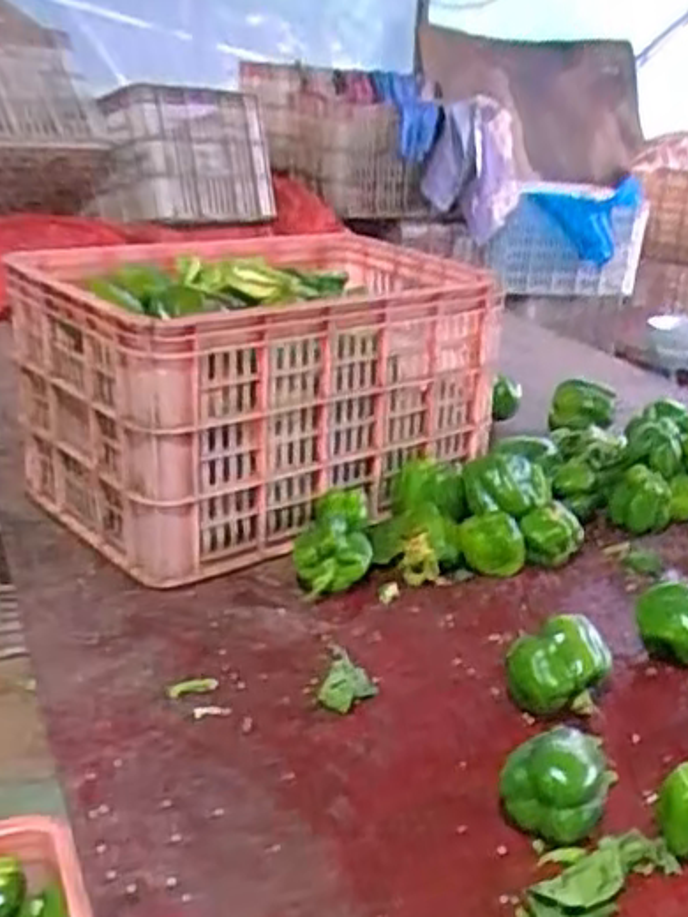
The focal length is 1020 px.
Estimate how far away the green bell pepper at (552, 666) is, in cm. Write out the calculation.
Edge pixels: (505, 663), (612, 663)
True size ≈ 9.5 cm
Size in pixels = 612 - 505 = 107 px
Distance from the camera = focal length * true size / size in pixels = 1020 * 9.5 / 107 = 90.6 cm
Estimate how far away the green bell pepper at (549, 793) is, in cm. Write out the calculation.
Edge pixels: (558, 725), (558, 845)
True size ≈ 9.0 cm
Size in pixels = 845 - 725 = 120 px
Distance from the camera = focal length * true size / size in pixels = 1020 * 9.0 / 120 = 76.5 cm
